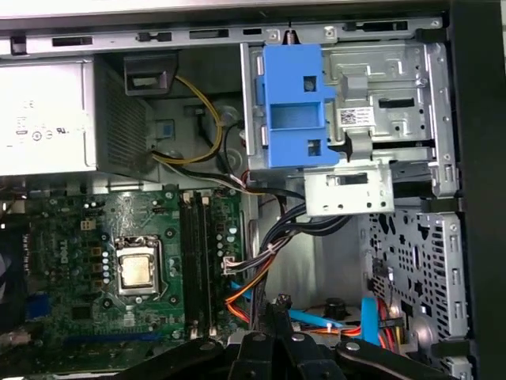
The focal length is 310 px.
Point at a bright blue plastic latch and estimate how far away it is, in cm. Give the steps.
Location: (296, 98)
Endpoints: (297, 44), (302, 167)
Size in pixels = sqrt((302 - 297)**2 + (167 - 44)**2) = 123 px
True size ~ 8.2 cm
Distance = focal length * true size / size in pixels = 310 * 8.2 / 123 = 20.7 cm
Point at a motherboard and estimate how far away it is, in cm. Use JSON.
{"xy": [125, 281], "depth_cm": 34.7}
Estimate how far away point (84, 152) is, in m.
0.215
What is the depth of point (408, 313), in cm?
28.5
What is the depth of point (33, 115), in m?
0.215
